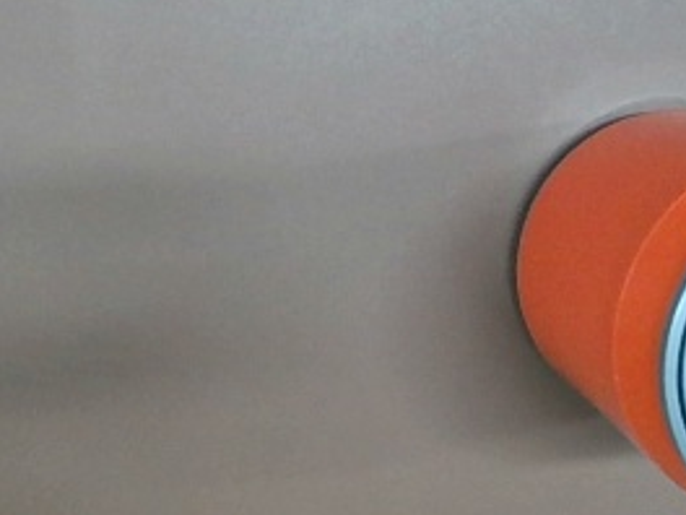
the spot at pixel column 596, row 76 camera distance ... 60.0 centimetres
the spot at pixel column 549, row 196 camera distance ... 57.9 centimetres
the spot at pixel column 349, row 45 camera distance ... 58.4 centimetres
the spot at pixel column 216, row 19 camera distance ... 57.4 centimetres
